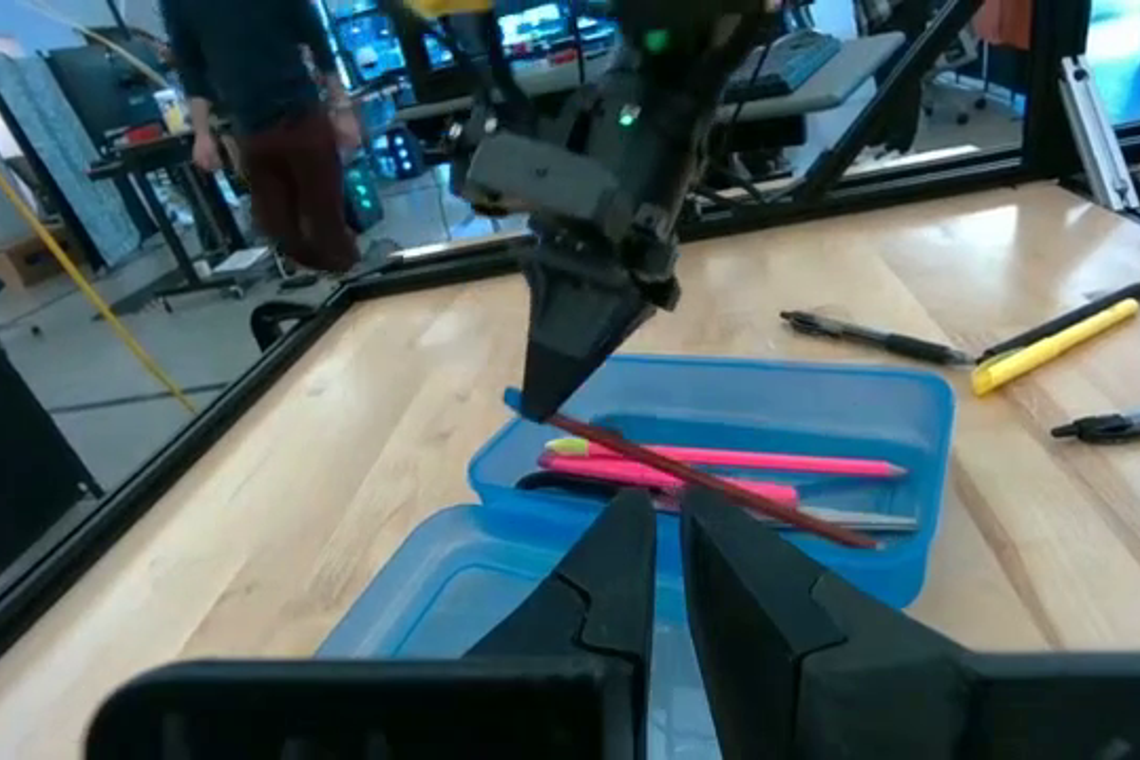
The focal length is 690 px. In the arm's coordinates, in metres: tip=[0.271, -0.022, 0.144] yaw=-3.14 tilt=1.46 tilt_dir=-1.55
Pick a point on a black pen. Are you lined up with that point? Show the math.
Black pen: at (1107, 429)
Spot straight below the gripper: below the image
Gap right in the image: about 0.213 m
Gap up in the image: about 0.194 m
Image right, in the arm's axes = (cos(yaw), sin(yaw)) = (cos(-3.14), sin(-3.14)) = (-1.000, -0.002)
Image up, in the arm's axes = (-sin(yaw), cos(yaw)) = (0.002, -1.000)
Move = gap right * image right + gap up * image up = 0.213 * (-1.000, -0.002) + 0.194 * (0.002, -1.000) = (-0.213, -0.194) m
Goal = tip + move = (0.271, -0.022) + (-0.213, -0.194) = (0.058, -0.216) m
Distance to move = sqrt((-0.213)^2 + (-0.194)^2) = 0.288 m
Lined up (within 0.02 m)? 0.288 >= 0.02, so no
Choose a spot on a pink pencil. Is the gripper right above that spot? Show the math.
Pink pencil: at (754, 461)
Spot straight below the gripper: below the image
Gap right in the image: about 0.047 m
Gap up in the image: about 0.209 m
Image right, in the arm's axes = (cos(yaw), sin(yaw)) = (cos(-3.14), sin(-3.14)) = (-1.000, -0.002)
Image up, in the arm's axes = (-sin(yaw), cos(yaw)) = (0.002, -1.000)
Move = gap right * image right + gap up * image up = 0.047 * (-1.000, -0.002) + 0.209 * (0.002, -1.000) = (-0.047, -0.209) m
Goal = tip + move = (0.271, -0.022) + (-0.047, -0.209) = (0.224, -0.231) m
Distance to move = sqrt((-0.047)^2 + (-0.209)^2) = 0.214 m
Lined up (within 0.02 m)? 0.214 >= 0.02, so no
